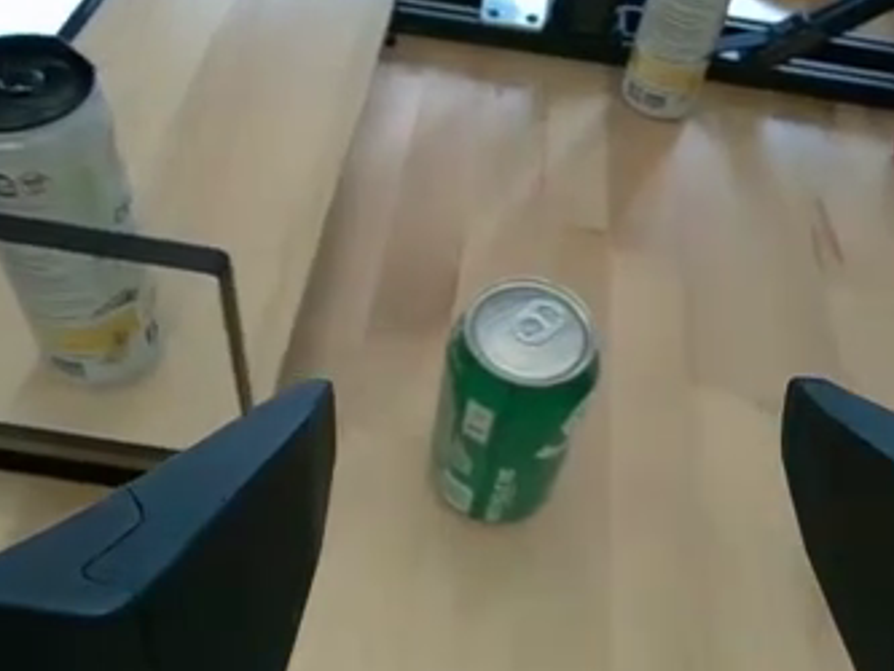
The real-world width of the green can seen at (524, 344) is close to 0.056m.
In this image, the depth of the green can seen at (524, 344) is roughly 0.350m.
